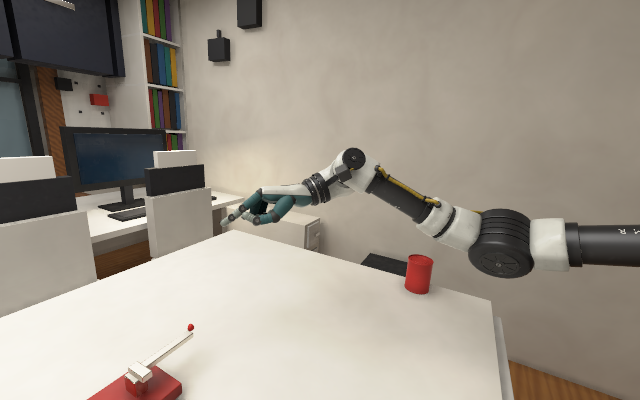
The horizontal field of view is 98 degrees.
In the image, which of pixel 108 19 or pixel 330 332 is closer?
pixel 330 332

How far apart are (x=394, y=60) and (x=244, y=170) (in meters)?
1.57

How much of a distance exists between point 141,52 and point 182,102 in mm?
524

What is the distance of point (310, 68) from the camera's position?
2.10 meters

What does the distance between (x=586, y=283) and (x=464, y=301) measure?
1.35 meters

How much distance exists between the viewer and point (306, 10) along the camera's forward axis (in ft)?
6.67

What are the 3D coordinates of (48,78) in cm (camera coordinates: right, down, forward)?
(-227.9, -102.0, 233.7)

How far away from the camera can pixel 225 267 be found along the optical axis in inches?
35.75

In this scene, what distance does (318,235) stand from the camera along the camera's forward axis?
7.323 feet

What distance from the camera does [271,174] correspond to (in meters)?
2.47

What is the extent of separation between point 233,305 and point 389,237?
5.035 feet

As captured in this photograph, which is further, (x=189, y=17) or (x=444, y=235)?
(x=189, y=17)

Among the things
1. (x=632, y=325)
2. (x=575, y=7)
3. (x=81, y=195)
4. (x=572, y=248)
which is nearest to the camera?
(x=572, y=248)

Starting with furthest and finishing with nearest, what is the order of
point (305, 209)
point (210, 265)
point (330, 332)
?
point (305, 209)
point (210, 265)
point (330, 332)

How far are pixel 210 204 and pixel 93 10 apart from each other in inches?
74.37

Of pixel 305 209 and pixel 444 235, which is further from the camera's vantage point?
pixel 305 209

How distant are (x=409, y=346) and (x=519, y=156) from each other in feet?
4.88

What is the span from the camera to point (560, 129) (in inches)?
58.85

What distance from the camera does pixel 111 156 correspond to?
195.6 cm

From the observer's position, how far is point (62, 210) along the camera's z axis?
1.34 metres

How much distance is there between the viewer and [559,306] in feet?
5.41

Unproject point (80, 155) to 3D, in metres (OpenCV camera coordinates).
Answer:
(-1.548, -0.288, 1.799)

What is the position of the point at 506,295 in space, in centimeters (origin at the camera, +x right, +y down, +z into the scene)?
(118.5, 60.7, 176.9)
